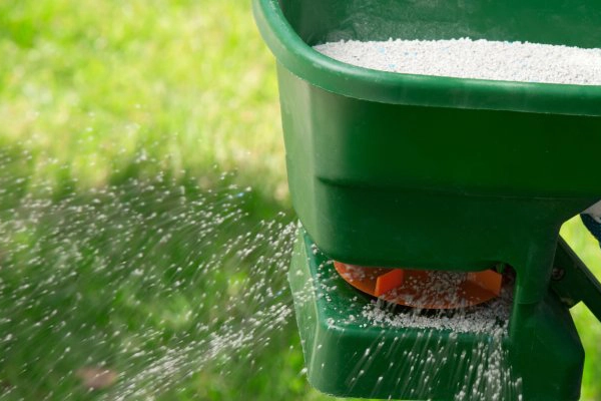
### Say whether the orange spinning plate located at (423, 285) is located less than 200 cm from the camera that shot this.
yes

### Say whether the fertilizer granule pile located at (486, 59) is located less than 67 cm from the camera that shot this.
no

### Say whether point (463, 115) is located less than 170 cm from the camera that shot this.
yes

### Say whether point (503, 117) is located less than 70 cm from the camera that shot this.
no

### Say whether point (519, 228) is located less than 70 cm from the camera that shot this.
no

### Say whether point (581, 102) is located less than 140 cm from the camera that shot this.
yes

